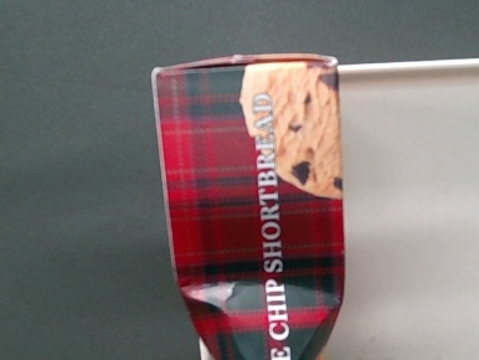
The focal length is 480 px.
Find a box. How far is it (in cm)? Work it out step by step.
Position in the image: (255, 237)
Endpoints: (176, 279), (344, 260)
Size in pixels = √((344 - 176)² + (279 - 260)²) = 169 px
Physical size ≈ 3.6 cm
Distance = focal length × physical size / size in pixels = 480 × 3.6 / 169 = 10.2 cm
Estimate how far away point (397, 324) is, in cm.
21.1
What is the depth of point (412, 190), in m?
0.20
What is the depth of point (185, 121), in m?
0.10
